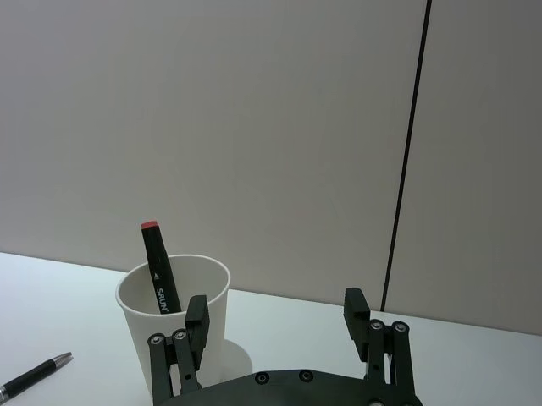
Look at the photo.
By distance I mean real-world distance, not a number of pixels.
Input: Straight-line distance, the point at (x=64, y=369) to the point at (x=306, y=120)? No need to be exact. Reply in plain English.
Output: Straight-line distance, the point at (x=64, y=369) to the point at (x=306, y=120): 35 centimetres.
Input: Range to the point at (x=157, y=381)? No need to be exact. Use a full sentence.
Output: Along the camera's viewing axis, the point at (x=157, y=381) is 12 centimetres out.
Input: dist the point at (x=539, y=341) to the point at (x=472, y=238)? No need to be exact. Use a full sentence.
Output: The actual distance between the point at (x=539, y=341) and the point at (x=472, y=238) is close to 13 centimetres.
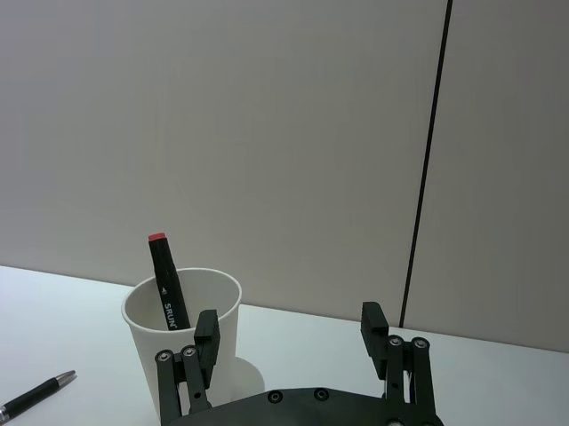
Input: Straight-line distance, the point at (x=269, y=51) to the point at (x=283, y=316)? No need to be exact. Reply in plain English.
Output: Straight-line distance, the point at (x=269, y=51) to the point at (x=283, y=316): 29 centimetres.
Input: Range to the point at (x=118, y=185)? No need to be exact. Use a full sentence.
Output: Along the camera's viewing axis, the point at (x=118, y=185) is 43 centimetres out.
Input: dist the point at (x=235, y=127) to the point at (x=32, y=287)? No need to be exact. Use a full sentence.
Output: The actual distance between the point at (x=235, y=127) and the point at (x=32, y=287) is close to 35 centimetres.
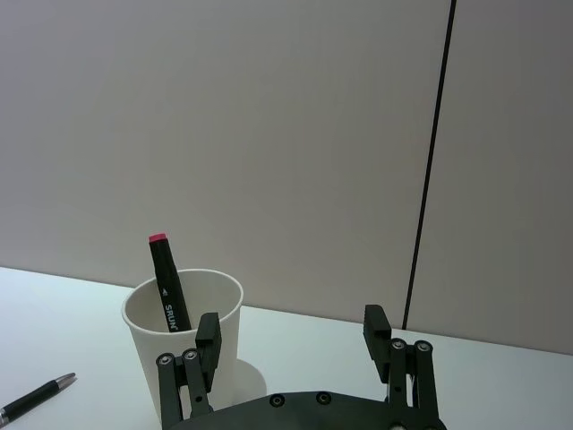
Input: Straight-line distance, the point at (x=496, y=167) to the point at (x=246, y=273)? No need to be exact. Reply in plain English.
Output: Straight-line distance, the point at (x=496, y=167) to the point at (x=246, y=273): 29 centimetres.
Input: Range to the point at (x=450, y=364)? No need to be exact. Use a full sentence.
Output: Along the camera's viewing axis, the point at (x=450, y=364) is 35 centimetres out.
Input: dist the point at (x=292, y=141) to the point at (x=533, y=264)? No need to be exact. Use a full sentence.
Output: The actual distance between the point at (x=292, y=141) and the point at (x=533, y=264) is close to 26 centimetres.
